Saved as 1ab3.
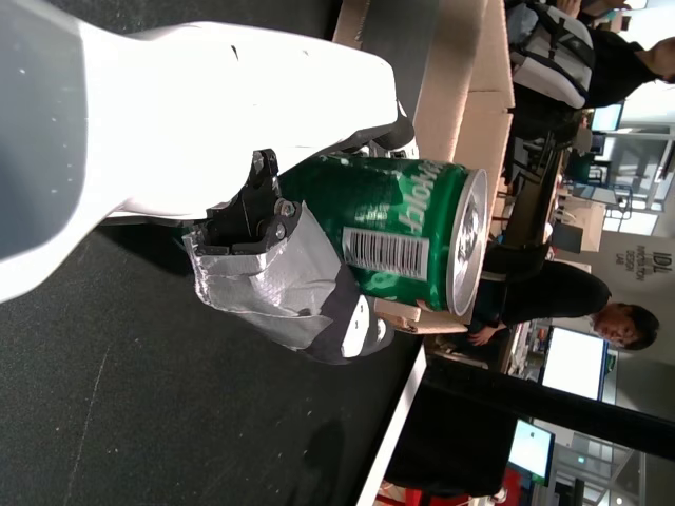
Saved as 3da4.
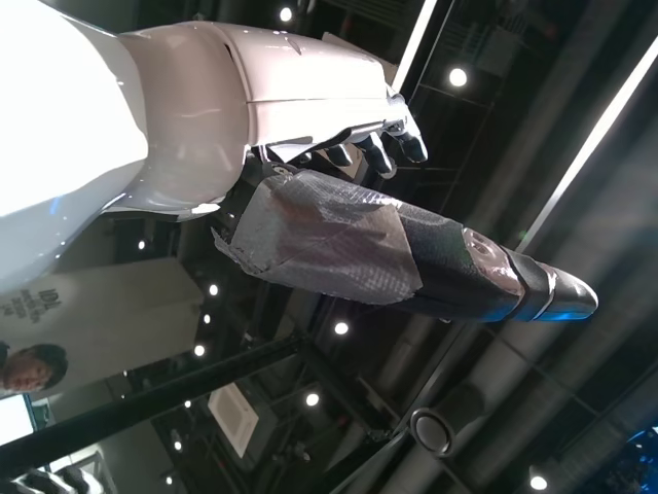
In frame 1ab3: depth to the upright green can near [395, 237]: 14 centimeters.
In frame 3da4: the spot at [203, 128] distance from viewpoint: 13 centimeters.
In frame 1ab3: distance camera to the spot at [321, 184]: 15 centimeters.
